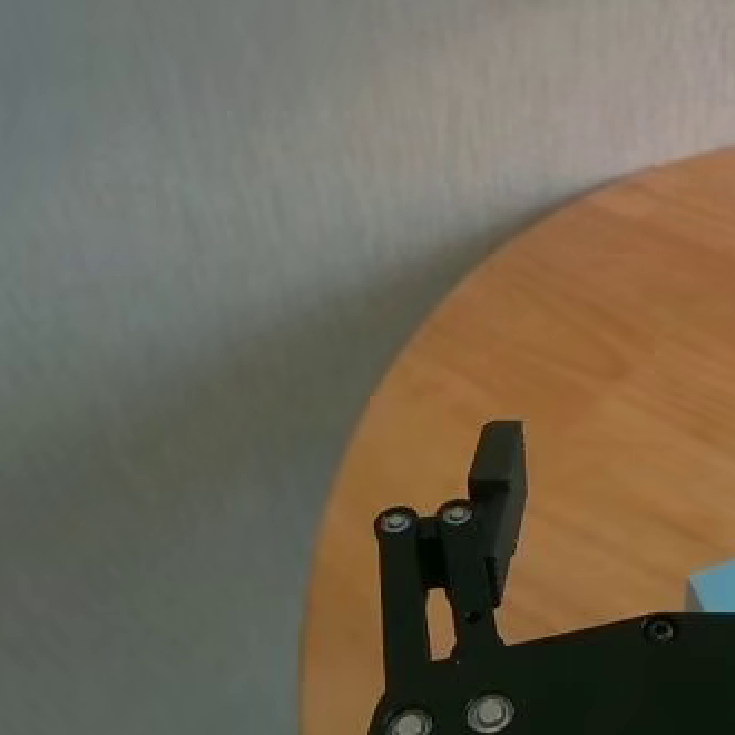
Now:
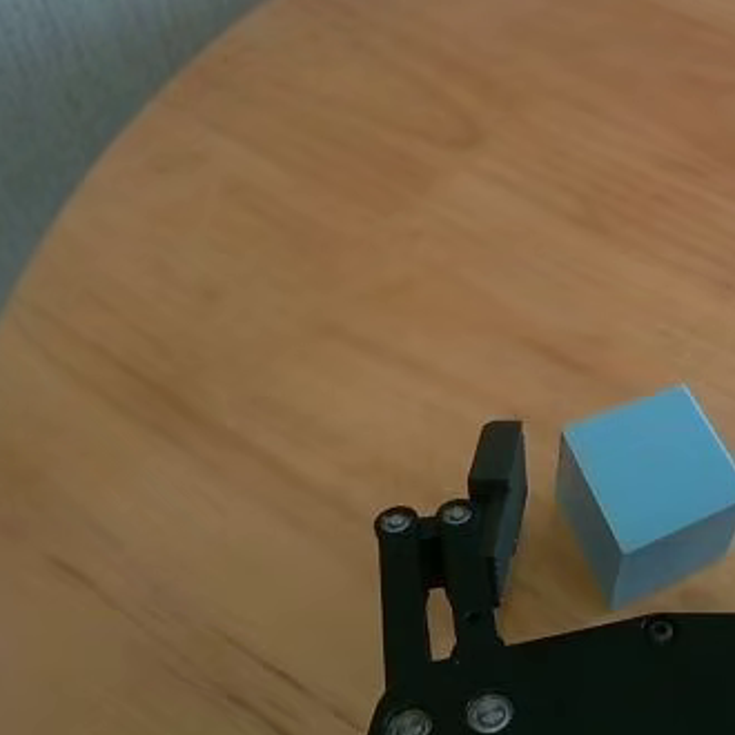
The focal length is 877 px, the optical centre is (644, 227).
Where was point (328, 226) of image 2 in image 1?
[525, 436]
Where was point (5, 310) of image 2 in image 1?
[329, 491]
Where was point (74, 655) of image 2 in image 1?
hidden
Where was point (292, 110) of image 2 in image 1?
[495, 351]
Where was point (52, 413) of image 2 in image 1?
[364, 559]
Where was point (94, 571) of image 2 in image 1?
hidden
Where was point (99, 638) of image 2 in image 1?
hidden
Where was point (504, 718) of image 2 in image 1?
on the gripper
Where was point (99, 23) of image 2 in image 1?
[354, 282]
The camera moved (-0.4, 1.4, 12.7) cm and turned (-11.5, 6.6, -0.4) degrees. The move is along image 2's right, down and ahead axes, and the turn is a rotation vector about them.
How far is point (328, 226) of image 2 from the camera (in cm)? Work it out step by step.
Same point in image 1: (525, 436)
Lens distortion: small
Corrected for the turn = (525, 436) rotated by (11.5, -6.6, 0.4) degrees = (424, 257)
Shift in x = 424 - 328 = 96 px
Pixels from centre = 424 - 644 = -220 px
Depth = (focal length · move right - pixels from centre · move ahead) / shift = (877 · (-0.4) - (-220) · 12.7) / 96 = (-350.8 - (-2794)) / 96 = 2443.2 / 96 = 25.4 cm
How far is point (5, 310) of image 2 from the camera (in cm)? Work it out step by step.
Same point in image 1: (329, 491)
Lens distortion: too large to triangulate
Estimated depth ≈ 22.5 cm
